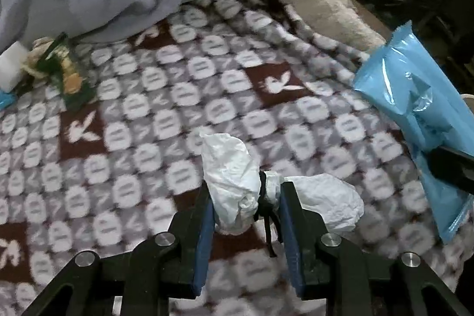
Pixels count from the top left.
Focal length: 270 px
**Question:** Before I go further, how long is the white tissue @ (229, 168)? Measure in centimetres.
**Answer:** 4.4

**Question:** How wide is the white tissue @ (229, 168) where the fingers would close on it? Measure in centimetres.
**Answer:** 2.2

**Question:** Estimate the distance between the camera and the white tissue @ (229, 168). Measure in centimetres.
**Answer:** 10.9

